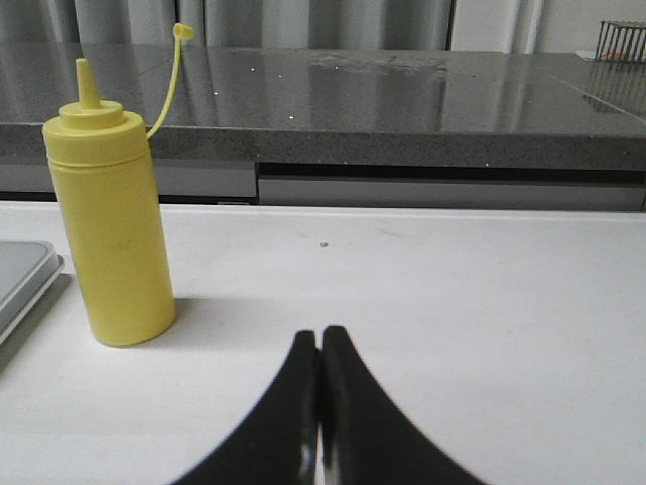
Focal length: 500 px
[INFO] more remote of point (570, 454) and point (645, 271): point (645, 271)
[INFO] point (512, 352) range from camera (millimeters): 376
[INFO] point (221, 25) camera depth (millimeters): 1085
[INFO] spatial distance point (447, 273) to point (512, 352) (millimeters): 111
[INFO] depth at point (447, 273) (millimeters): 472
